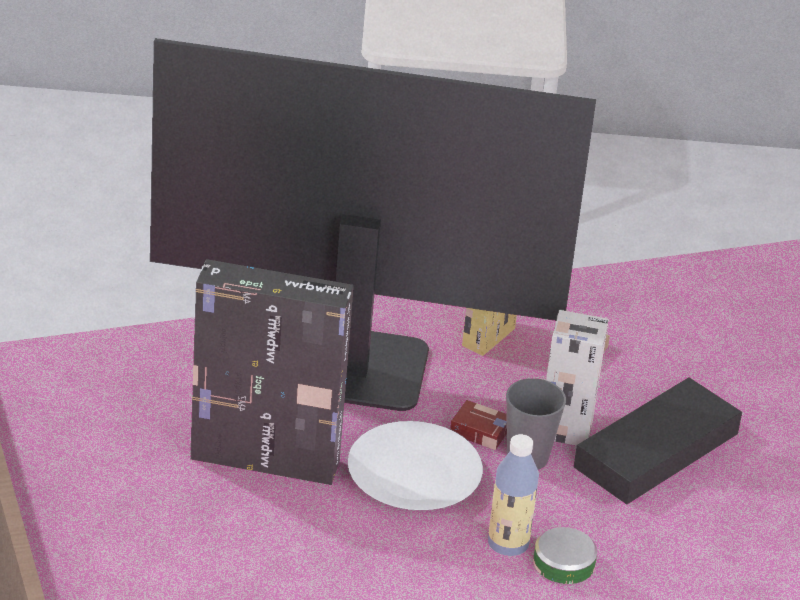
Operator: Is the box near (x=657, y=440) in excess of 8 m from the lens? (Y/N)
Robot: N
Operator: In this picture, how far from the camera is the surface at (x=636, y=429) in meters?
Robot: 3.68 m.
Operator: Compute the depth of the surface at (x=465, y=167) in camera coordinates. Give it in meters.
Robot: Its depth is about 3.57 m.
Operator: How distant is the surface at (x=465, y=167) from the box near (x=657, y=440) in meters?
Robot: That's roughly 0.48 m.
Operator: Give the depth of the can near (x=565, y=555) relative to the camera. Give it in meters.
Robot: About 3.47 m from the camera.
